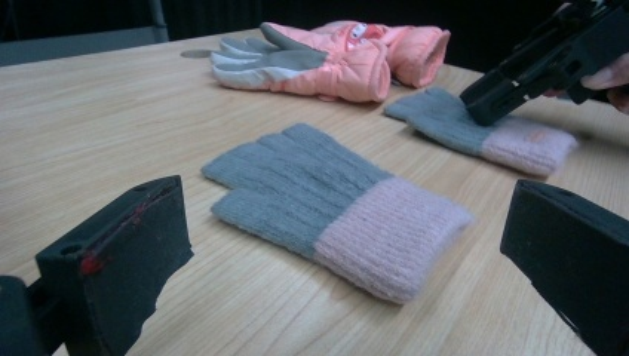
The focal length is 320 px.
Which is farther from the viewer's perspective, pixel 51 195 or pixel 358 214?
pixel 51 195

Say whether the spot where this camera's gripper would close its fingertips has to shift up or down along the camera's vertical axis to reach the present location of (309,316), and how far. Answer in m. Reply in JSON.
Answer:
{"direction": "down", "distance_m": 0.053}

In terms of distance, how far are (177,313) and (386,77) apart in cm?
27.6

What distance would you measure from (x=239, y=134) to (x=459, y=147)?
0.18 m

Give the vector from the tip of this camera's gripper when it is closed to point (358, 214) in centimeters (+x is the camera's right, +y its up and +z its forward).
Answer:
(1.3, -1.3, 5.8)

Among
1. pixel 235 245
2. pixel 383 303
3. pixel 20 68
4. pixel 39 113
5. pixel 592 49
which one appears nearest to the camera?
pixel 383 303

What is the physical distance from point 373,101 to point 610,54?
0.19 metres

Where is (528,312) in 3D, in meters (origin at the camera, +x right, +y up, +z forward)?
(0.099, -0.062, 0.146)

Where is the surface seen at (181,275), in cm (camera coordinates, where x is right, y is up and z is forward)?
(-6.2, -4.6, 15.2)

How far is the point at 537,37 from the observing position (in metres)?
0.28

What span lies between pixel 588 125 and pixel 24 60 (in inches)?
66.23

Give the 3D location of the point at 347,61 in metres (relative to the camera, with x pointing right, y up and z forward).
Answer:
(0.035, 0.115, 0.316)

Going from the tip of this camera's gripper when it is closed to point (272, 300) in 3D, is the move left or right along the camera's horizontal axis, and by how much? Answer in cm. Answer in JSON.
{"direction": "left", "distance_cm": 2.9}

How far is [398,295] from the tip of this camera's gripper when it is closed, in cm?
5.6

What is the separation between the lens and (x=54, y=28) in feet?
4.54

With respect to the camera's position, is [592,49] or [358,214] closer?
[358,214]

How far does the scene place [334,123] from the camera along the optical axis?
0.29m

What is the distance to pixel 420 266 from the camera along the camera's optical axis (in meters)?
0.14

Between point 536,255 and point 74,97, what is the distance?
386mm

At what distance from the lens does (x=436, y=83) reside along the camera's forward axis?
1.339 feet

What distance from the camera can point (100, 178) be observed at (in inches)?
8.23

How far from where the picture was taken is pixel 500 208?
8.17 inches

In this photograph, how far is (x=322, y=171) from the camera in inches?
8.26

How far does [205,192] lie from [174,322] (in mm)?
89

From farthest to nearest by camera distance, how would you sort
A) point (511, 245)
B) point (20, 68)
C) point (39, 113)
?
point (20, 68) → point (39, 113) → point (511, 245)

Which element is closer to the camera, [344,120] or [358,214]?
[358,214]

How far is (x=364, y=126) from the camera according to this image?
11.55 inches
